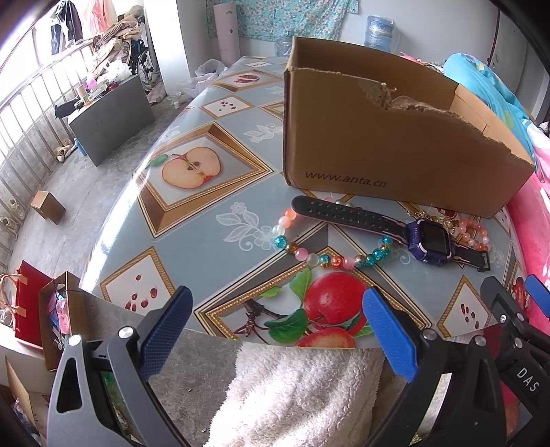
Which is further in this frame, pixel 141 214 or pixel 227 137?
pixel 227 137

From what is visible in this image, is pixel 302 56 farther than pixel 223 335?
Yes

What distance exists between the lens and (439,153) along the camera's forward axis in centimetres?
13.2

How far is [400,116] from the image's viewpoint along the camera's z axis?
11.6cm

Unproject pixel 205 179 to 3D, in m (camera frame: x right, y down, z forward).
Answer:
(-0.073, -0.054, 0.206)

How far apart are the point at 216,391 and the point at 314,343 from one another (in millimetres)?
560

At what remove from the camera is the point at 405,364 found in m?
0.057

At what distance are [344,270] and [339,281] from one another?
0.034 feet

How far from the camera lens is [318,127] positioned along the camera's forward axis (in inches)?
5.47

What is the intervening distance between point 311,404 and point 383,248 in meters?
0.141

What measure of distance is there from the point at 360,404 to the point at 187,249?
19.4cm

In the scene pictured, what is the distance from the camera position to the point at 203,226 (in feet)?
0.586

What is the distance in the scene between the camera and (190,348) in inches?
21.55

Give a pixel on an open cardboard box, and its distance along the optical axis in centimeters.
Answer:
(388, 144), 14.2 centimeters

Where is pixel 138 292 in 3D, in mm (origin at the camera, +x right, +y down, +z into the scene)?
(-114, 50, 144)

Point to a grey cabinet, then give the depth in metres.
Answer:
[110,117], 0.889 metres

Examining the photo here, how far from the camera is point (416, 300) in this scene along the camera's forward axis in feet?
0.466

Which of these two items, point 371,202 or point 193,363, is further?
point 193,363

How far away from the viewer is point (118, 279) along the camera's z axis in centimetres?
14.8
